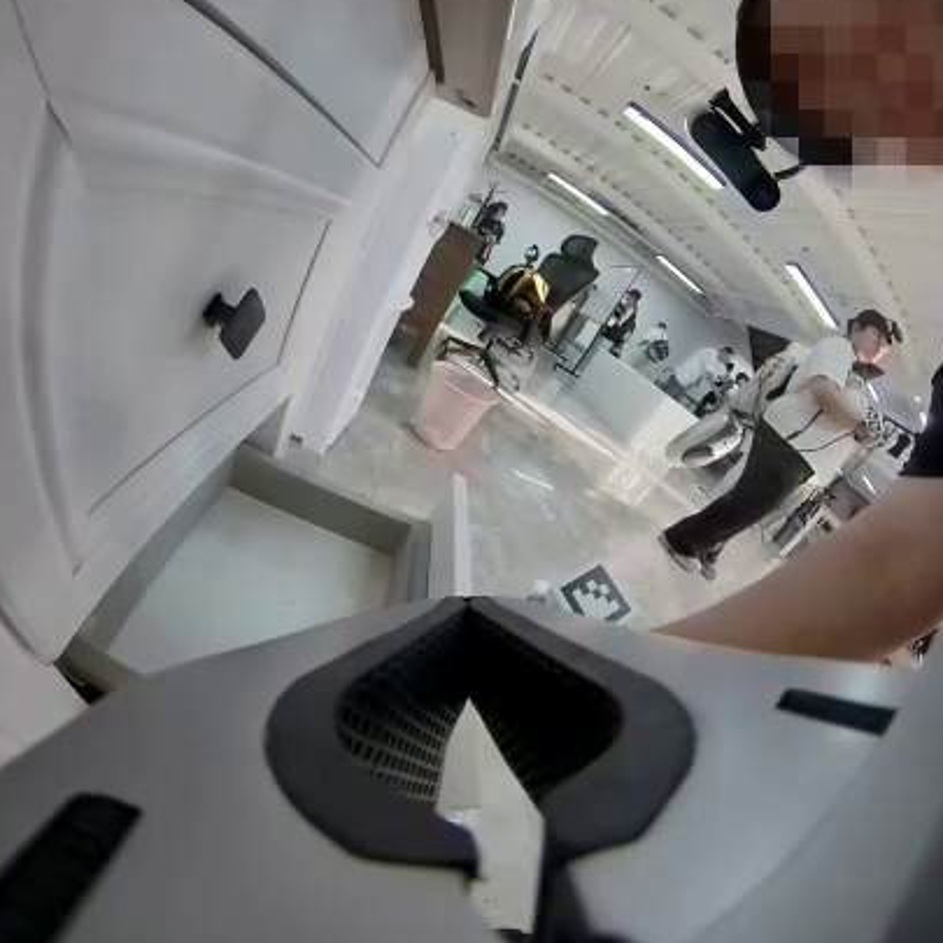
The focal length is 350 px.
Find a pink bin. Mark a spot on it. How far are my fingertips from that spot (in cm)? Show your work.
Where the fingertips would meet: at (489, 591), depth ≈ 11.0 cm
Pink bin: at (455, 399), depth ≈ 121.9 cm
Forward = object depth - fingertip depth = 121.9 - 11.0 = 110.9 cm
Right of the fingertips ≈ -4.3 cm
Down from the fingertips ≈ -16.1 cm
Distance = √(forward² + right² + down²) = √(110.9² + (-4.3)² + (-16.1)²) = 112.1 cm
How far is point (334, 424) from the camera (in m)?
0.920
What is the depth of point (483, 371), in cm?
249.1
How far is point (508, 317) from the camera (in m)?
2.112
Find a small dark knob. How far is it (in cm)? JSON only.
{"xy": [238, 320], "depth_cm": 14.5}
